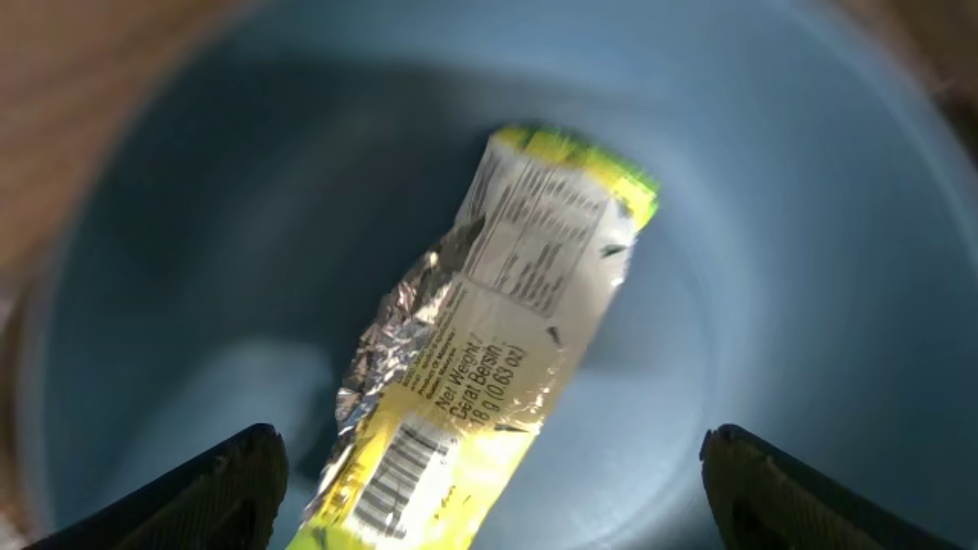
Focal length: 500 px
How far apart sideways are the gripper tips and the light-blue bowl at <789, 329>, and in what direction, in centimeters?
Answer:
My estimate is 8.2 centimeters to the right.
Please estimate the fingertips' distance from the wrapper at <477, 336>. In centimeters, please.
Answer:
Around 2.9 centimeters to the wrapper at <477, 336>.
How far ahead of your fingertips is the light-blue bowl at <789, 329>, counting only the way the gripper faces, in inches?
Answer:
Roughly 1.8 inches ahead of the tips.
